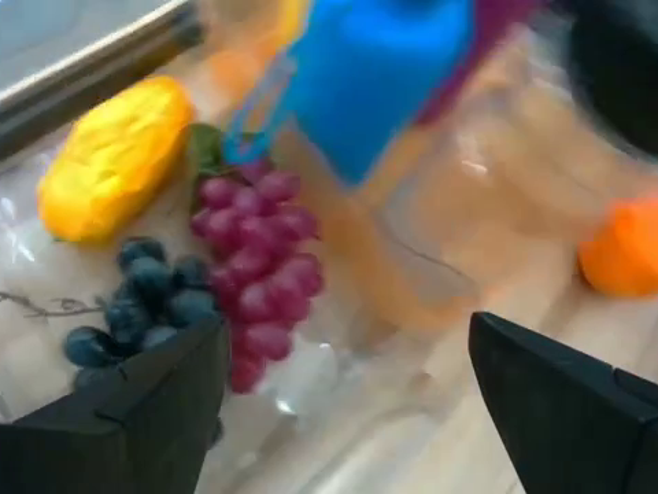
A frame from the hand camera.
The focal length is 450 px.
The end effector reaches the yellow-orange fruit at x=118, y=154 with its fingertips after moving 111 mm left, 24 mm up and 136 mm forward.
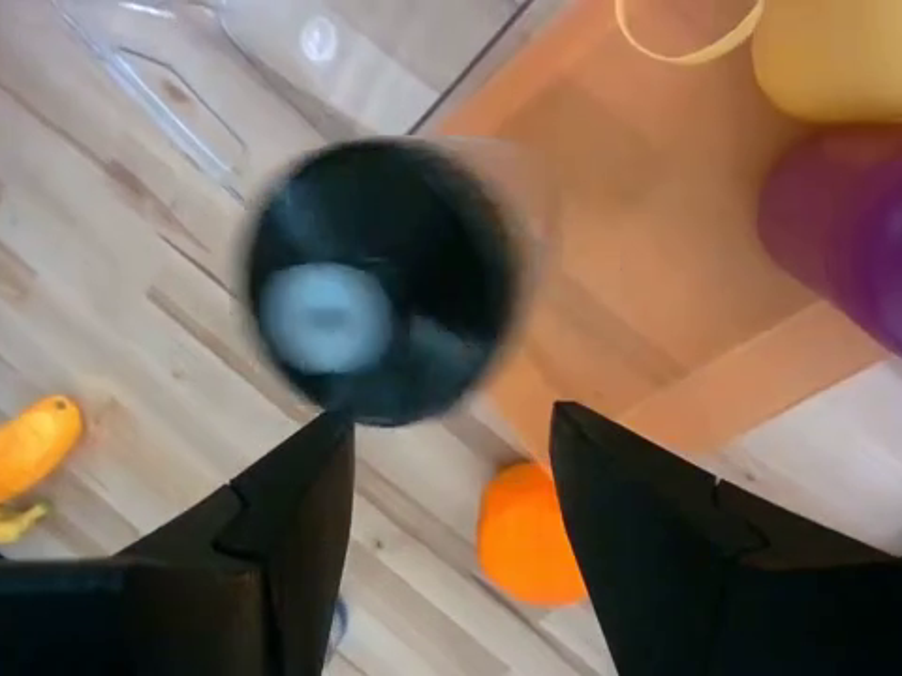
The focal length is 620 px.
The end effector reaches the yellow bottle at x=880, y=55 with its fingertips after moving 117 mm right, 70 mm up and 84 mm forward.
